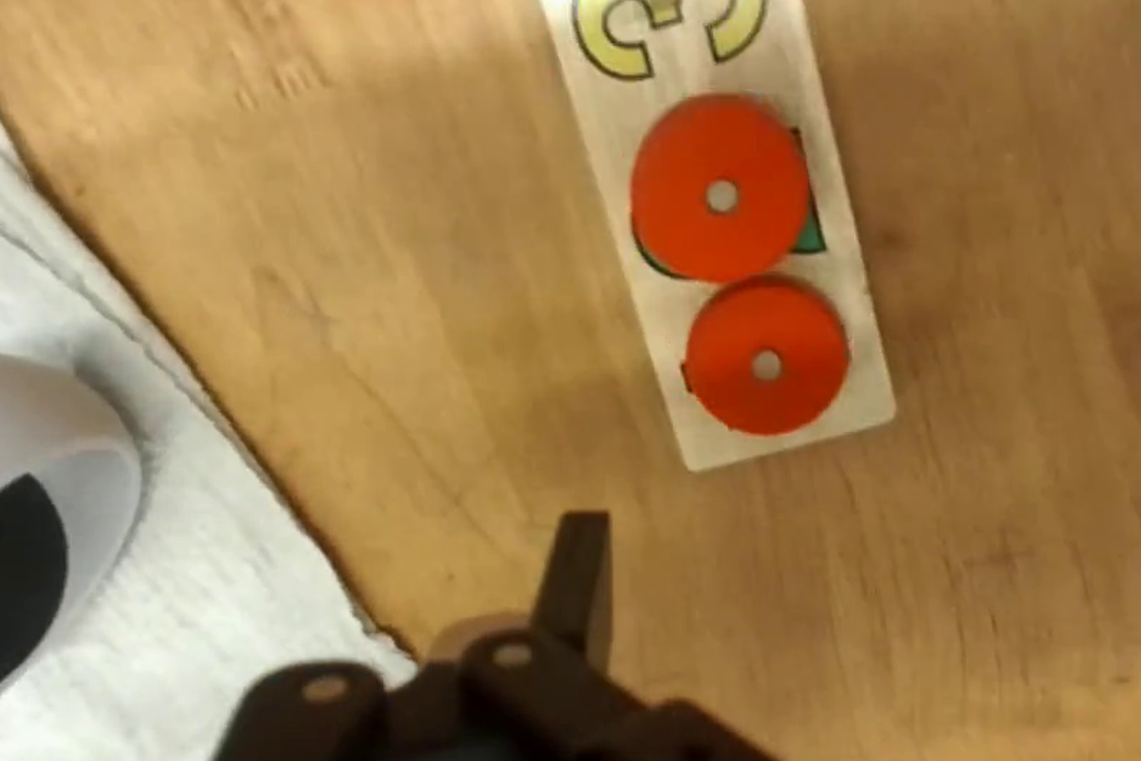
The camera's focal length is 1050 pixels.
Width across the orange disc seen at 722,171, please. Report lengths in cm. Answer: 3.6 cm or so.
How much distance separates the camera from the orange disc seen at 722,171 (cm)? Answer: It's roughly 21.2 cm from the lens.
